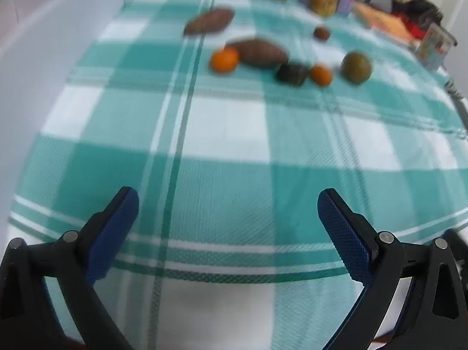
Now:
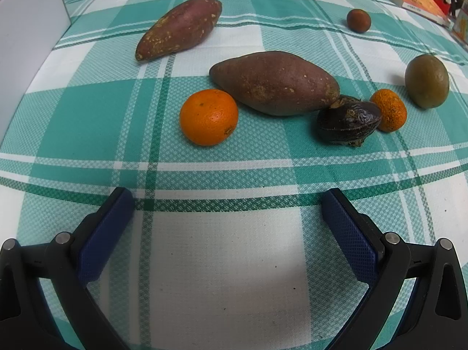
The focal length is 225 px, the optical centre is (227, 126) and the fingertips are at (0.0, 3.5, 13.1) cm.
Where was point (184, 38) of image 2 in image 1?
[213, 26]
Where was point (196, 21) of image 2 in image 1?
[221, 20]
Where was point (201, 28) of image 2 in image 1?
[223, 23]
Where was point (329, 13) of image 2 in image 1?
[304, 28]
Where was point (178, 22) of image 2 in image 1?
[211, 19]
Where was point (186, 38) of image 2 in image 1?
[214, 26]
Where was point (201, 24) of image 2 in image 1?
[223, 22]
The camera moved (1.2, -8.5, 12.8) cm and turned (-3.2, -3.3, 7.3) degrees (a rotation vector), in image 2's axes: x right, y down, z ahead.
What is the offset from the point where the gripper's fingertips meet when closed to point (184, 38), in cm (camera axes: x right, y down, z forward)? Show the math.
Same point in image 1: (213, 26)
Lens distortion: small
With the camera's turn undone = (213, 26) rotated by (3.2, 3.3, -7.3) degrees = (212, 13)
Parallax in x = 212 − 184 = 28 px
Pixels from centre = 212 − 227 = -15 px
Depth = (focal length × move right − pixels from centre × move ahead) ÷ parallax = (225 × 1.2 − (-15) × 12.8) ÷ 28 = (270 − (-192)) ÷ 28 = 462 ÷ 28 = 16.5 cm
Right of the camera ≈ -3.3 cm
Down from the camera ≈ -6.9 cm
From the fingertips = (right, down, depth) − fingertips = (-3.3, -6.9, 16.5) − (0.0, 3.5, 13.1) = (-3.3, -10.4, 3.4) cm
Between the fingers? no
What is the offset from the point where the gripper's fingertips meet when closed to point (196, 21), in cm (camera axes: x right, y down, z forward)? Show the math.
Same point in image 1: (221, 20)
Lens distortion: noticeable, but triangulation still works here
With the camera's turn undone = (221, 20) rotated by (3.2, 3.3, -7.3) degrees = (219, 5)
Parallax in x = 219 − 196 = 23 px
Pixels from centre = 219 − 227 = -8 px
Depth = (focal length × move right − pixels from centre × move ahead) ÷ parallax = (225 × 1.2 − (-8) × 12.8) ÷ 23 = (270 − (-102.4)) ÷ 23 = 372.4 ÷ 23 = 16.2 cm
Right of the camera ≈ -2.4 cm
Down from the camera ≈ -8.2 cm
From the fingertips = (right, down, depth) − fingertips = (-2.4, -8.2, 16.2) − (0.0, 3.5, 13.1) = (-2.4, -11.7, 3.1) cm
Between the fingers? no
